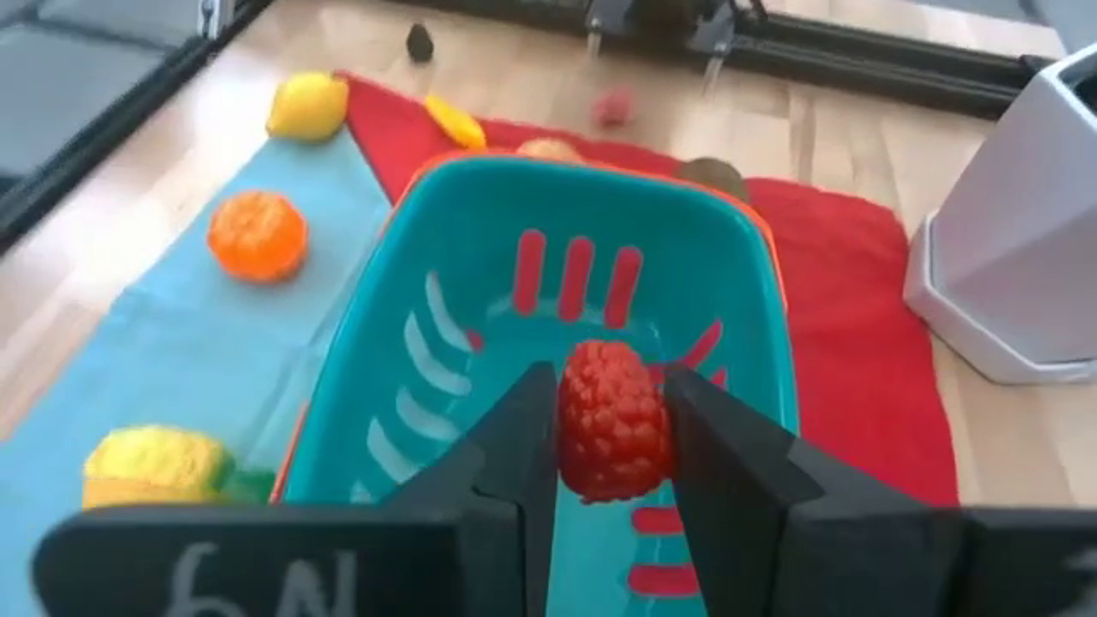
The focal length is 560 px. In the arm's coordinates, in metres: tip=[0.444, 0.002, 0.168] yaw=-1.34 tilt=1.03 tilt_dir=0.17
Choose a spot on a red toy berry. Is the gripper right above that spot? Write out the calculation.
Red toy berry: at (611, 408)
Where the gripper would land: (600, 400)
Gap right in the image ≈ 0.001 m
Gap up in the image ≈ -0.004 m
Image right, in the arm's axes = (cos(yaw), sin(yaw)) = (cos(-1.34), sin(-1.34)) = (0.229, -0.973)
Image up, in the arm's axes = (-sin(yaw), cos(yaw)) = (0.973, 0.229)
Move = gap right * image right + gap up * image up = 0.001 * (0.229, -0.973) + (-0.004) * (0.973, 0.229) = (-0.004, -0.002) m
Target = tip + move = (0.444, 0.002) + (-0.004, -0.002) = (0.440, 0.000) m
Distance to move = sqrt((-0.004)^2 + (-0.002)^2) = 0.004 m
Lined up (within 0.02 m)? 0.004 < 0.02, so yes
